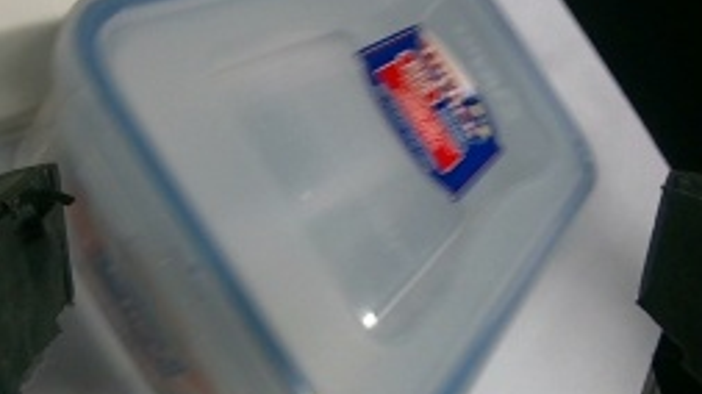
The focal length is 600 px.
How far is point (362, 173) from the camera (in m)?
0.154
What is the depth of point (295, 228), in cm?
13.2
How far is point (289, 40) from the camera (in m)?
0.158
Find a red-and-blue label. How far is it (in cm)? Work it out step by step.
Pixel: (431, 109)
Edge pixels: (389, 36), (475, 171)
Apparent size = √((475 − 389)² + (171 − 36)²) = 160 px
Actual size ≈ 5.0 cm
Distance from the camera = focal length × actual size / apparent size = 600 × 5.0 / 160 = 18.8 cm
